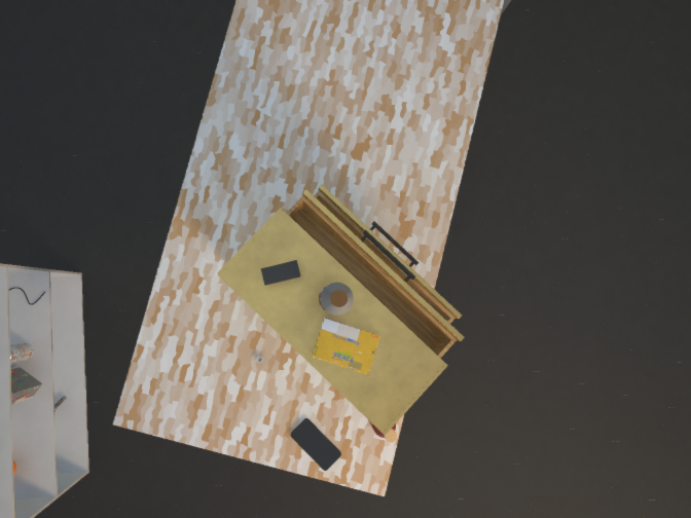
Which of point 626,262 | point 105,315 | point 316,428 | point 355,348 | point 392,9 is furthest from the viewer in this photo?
point 626,262

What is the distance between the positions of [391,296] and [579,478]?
154.7 centimetres

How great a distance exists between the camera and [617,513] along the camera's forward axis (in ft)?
7.014

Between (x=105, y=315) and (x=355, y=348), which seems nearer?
(x=355, y=348)

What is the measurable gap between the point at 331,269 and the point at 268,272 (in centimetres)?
13.4

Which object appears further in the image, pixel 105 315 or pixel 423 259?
pixel 105 315

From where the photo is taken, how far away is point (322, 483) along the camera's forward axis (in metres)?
2.036

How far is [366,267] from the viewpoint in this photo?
116.1 cm

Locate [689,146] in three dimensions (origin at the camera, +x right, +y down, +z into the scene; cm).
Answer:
(153.4, -50.4, 230.4)

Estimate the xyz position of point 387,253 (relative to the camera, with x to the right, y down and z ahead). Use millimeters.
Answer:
(93, -13, 1113)

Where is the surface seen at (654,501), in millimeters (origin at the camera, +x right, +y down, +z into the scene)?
(1296, 1021, 2156)

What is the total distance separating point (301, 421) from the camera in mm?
1394

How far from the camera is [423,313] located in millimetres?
1084

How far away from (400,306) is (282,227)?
35.0 cm

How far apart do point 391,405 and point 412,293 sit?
0.780ft

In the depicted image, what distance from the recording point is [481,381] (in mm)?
2132

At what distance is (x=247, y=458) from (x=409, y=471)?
94.3 centimetres

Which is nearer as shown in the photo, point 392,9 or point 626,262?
point 392,9

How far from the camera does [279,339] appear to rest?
1.412 meters

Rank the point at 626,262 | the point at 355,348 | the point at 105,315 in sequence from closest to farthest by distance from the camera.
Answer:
the point at 355,348
the point at 105,315
the point at 626,262

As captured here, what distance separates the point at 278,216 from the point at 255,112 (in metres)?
0.569

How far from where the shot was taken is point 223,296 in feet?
4.618

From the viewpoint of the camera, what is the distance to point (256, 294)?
101.5cm
